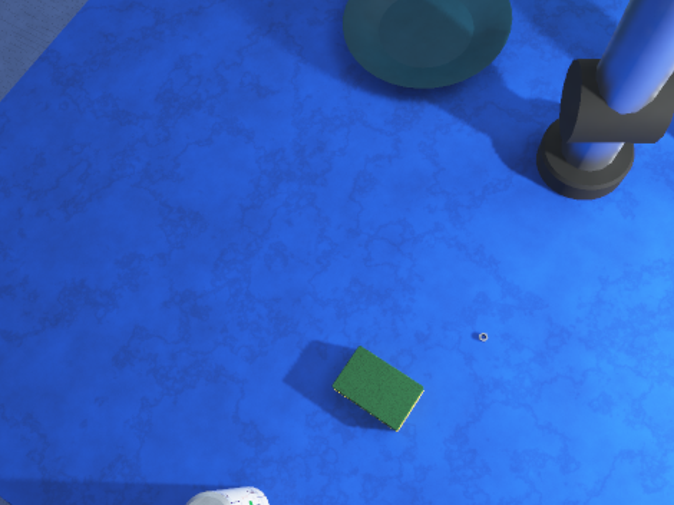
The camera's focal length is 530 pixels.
What is the distance between the camera and the plate at pixel (428,20)? I'd say 82.3 centimeters.
What distance is point (597,190) from the camera at? That's 65.7 centimeters.
How far off is point (197,465) from whoever took this picture? Maybe 62.2 centimeters.
nearer the camera? point (435,72) or point (611,116) Closer: point (611,116)
i need the depth for point (615,50) It's 50.9 centimeters away.
What's the distance from my viewpoint to point (597,128)? Roughly 57.2 centimeters from the viewpoint.
